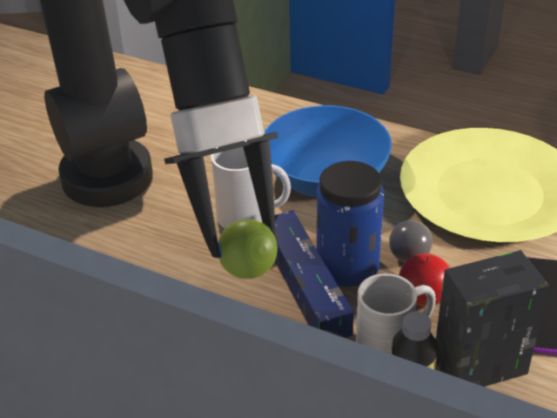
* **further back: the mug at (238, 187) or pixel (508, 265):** the mug at (238, 187)
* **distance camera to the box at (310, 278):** 1130 mm
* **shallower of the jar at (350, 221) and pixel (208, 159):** the jar at (350, 221)
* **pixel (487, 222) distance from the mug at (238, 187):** 347 mm
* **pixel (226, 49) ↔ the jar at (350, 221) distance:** 322 mm
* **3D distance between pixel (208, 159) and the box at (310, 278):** 339 mm
